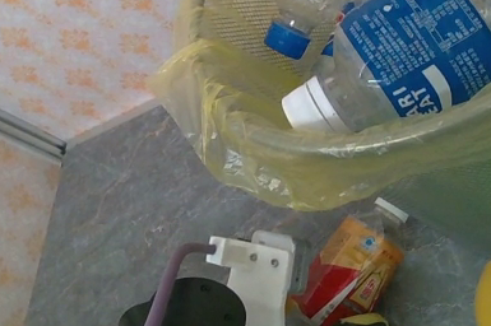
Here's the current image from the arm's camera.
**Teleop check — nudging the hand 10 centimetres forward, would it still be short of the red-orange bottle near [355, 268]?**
yes

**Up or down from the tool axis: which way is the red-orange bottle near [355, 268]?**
down

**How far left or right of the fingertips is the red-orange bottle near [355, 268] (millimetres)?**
105 millimetres to the right

